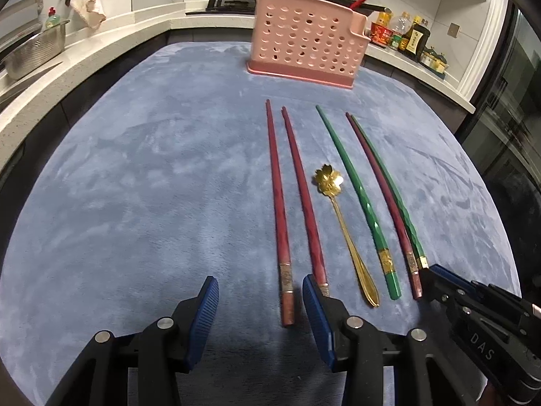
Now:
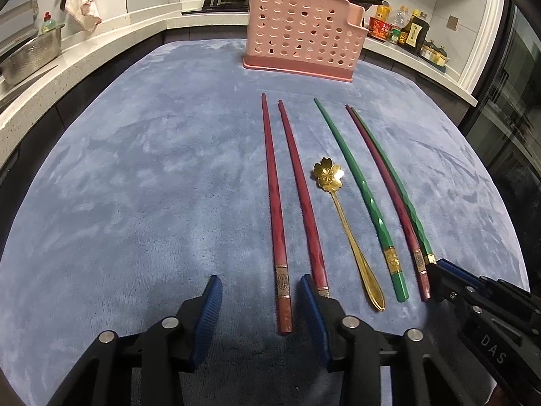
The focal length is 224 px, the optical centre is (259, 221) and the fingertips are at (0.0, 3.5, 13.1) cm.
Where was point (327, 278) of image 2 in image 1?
[326, 276]
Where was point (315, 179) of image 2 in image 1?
[316, 185]
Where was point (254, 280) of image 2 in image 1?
[261, 276]
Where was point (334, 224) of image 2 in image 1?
[334, 226]
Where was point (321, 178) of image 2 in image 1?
[321, 183]
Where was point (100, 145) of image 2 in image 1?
[108, 145]
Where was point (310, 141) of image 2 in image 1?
[312, 148]
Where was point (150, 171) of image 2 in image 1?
[160, 172]
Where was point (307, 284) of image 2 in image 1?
[310, 284]
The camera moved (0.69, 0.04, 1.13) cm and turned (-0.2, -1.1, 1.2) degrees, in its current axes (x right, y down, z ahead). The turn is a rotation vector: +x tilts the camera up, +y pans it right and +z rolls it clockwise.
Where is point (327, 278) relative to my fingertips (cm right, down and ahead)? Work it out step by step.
Same point in image 1: (326, 276)
Lens distortion: small
Without the rotation = (326, 276) rotated by (0.2, 1.1, -1.2) degrees = (332, 274)
Parallax in x = 332 - 327 = 5 px, too small to triangulate
Depth ≈ 12.7 cm
Right of the camera ≈ 4.1 cm
Down from the camera ≈ 3.4 cm
From the fingertips = (right, down, depth) - fingertips = (4.1, 3.4, 12.7) - (0.0, 3.5, 13.1) = (4.1, -0.1, -0.4) cm
Between the fingers? maybe
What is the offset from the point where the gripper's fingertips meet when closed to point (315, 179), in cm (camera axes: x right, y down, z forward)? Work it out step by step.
Same point in image 1: (316, 185)
Lens distortion: small
Without the rotation = (316, 185) rotated by (0.2, 1.1, -1.2) degrees = (320, 183)
Parallax in x = 320 - 315 = 5 px, too small to triangulate
Depth ≈ 17.0 cm
Right of the camera ≈ 4.5 cm
Down from the camera ≈ -3.3 cm
From the fingertips = (right, down, depth) - fingertips = (4.5, -3.3, 17.0) - (0.0, 3.5, 13.1) = (4.5, -6.8, 3.9) cm
Between the fingers? no
